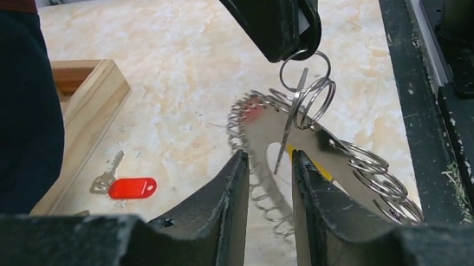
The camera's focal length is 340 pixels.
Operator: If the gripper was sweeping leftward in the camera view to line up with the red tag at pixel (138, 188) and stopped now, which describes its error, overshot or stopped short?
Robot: stopped short
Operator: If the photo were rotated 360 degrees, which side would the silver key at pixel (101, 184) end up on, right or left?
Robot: left
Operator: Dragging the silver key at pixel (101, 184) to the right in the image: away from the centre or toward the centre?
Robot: toward the centre
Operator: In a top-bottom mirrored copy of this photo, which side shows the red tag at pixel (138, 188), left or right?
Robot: left
